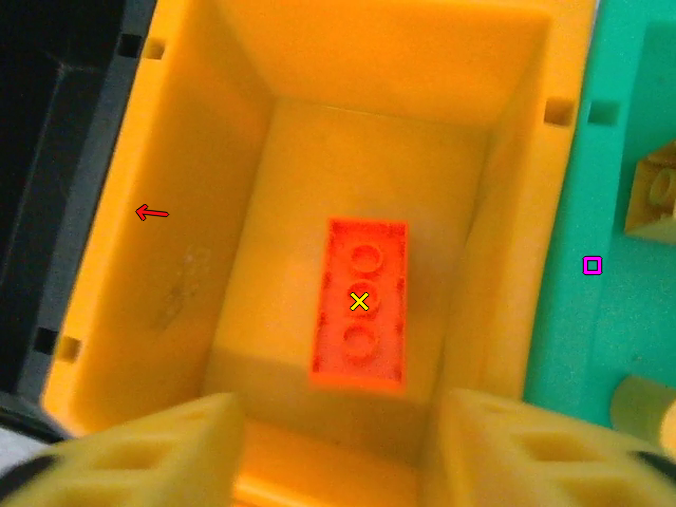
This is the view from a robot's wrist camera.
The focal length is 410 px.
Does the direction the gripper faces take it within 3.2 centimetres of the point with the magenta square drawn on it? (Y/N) N
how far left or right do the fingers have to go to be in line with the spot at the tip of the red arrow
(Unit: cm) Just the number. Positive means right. -5.9
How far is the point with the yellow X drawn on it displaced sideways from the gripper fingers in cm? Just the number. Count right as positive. 0.6
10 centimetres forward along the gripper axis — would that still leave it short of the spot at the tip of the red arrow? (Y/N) N
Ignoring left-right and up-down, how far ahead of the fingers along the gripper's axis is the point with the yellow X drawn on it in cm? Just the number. 4.9
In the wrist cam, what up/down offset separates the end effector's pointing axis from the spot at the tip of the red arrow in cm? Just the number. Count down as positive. -3.2
